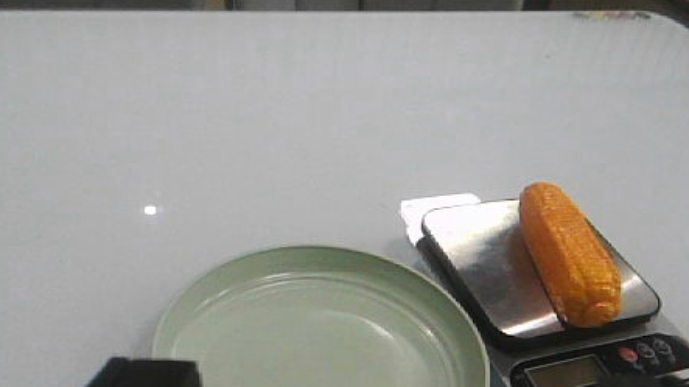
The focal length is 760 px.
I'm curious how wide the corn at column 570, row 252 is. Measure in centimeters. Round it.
5 centimeters

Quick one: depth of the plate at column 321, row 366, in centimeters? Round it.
About 47 centimeters from the camera.

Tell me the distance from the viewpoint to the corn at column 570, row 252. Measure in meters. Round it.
0.49 meters from the camera.

